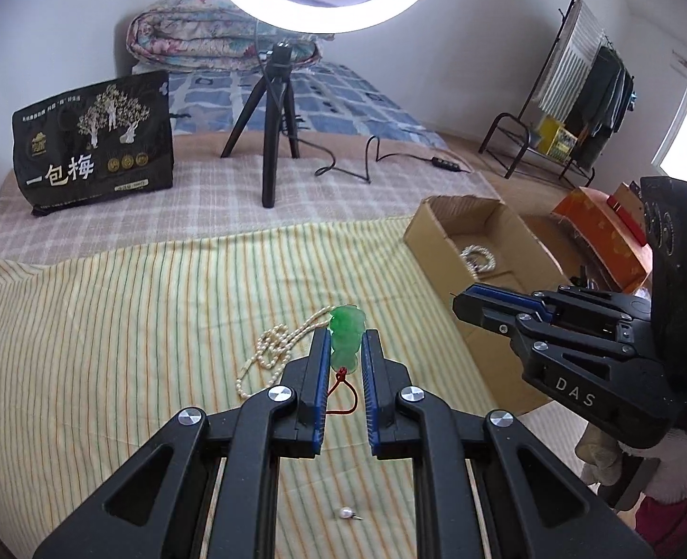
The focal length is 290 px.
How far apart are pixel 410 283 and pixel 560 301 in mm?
183

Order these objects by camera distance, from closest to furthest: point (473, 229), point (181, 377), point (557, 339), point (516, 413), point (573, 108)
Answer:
point (557, 339)
point (181, 377)
point (516, 413)
point (473, 229)
point (573, 108)

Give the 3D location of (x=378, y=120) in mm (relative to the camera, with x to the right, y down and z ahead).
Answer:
(93, -419, 693)

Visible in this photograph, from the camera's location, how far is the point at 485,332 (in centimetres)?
24.8

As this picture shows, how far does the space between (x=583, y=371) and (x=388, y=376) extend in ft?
0.268

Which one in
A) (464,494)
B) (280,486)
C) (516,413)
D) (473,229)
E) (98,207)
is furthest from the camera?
(473,229)

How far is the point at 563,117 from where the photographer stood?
145.0 cm

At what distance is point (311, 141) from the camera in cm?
47.4

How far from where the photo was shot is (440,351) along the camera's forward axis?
0.267m

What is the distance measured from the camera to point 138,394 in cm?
17.0

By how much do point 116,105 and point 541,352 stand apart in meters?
0.428

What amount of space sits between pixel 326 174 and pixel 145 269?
28.5cm

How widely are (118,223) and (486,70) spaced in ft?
7.154

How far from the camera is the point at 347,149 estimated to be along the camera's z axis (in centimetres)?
48.8

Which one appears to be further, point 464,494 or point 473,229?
point 473,229

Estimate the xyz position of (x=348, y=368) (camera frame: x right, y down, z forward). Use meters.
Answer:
(0.002, 0.038, 0.122)

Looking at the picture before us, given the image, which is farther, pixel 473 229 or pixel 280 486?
pixel 473 229

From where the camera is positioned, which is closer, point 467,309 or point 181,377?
point 467,309

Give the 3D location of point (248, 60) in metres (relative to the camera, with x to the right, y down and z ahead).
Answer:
(-0.337, -0.758, 0.772)

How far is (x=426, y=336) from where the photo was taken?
275 millimetres

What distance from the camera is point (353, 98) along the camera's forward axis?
81.4cm

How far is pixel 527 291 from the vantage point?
0.356 meters

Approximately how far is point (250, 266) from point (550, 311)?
0.826ft
